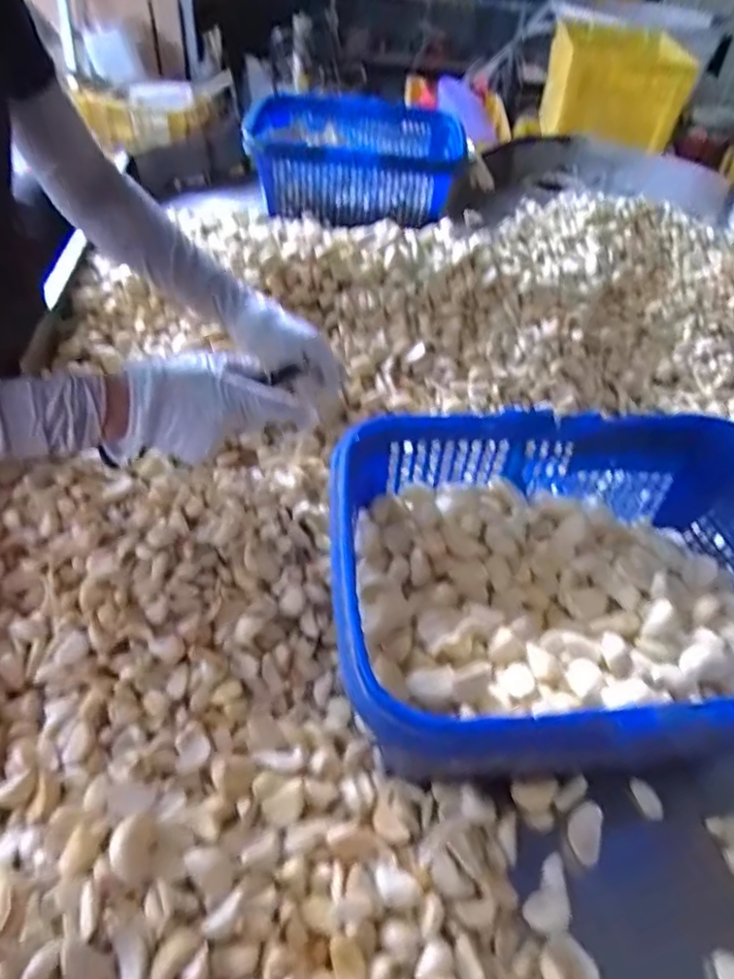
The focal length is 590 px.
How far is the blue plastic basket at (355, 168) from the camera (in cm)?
97.8
